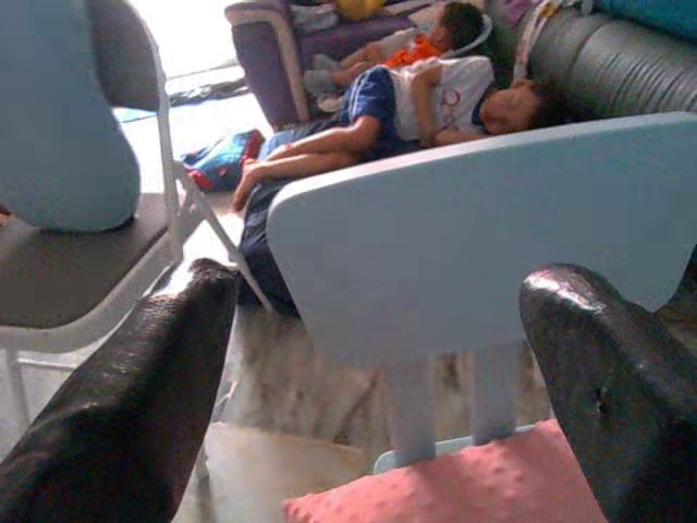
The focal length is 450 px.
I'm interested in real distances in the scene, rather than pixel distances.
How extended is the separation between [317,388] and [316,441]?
4.47 inches

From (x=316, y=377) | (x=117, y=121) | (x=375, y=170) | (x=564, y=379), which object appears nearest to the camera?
(x=564, y=379)

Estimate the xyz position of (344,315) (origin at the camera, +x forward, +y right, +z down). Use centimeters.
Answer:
(38.2, -0.6, 4.6)

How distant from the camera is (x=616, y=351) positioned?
0.221ft

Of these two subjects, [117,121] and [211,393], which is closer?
[211,393]

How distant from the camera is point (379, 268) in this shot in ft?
1.19

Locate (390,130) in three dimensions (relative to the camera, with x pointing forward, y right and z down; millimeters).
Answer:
(1155, 100, -343)

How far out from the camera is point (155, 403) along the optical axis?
0.06 meters

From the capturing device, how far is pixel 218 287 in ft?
0.29

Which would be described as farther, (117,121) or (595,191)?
(117,121)

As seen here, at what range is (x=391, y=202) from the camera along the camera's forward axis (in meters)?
0.34

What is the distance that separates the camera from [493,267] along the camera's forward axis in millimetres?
370

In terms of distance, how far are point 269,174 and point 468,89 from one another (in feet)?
1.79

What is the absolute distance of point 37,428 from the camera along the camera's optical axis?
5.6cm

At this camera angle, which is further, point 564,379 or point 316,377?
point 316,377

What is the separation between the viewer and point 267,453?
0.85 m

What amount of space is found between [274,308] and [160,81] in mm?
570

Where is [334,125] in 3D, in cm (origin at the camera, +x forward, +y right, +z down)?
(126.1, -4.9, -38.6)

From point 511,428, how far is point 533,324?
424 mm

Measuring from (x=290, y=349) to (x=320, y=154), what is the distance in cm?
48.5

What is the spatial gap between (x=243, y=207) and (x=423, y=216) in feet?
2.73

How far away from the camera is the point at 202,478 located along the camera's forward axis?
0.83 m

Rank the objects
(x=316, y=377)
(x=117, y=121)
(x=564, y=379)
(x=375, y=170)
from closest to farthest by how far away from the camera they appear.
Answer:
(x=564, y=379) → (x=375, y=170) → (x=117, y=121) → (x=316, y=377)
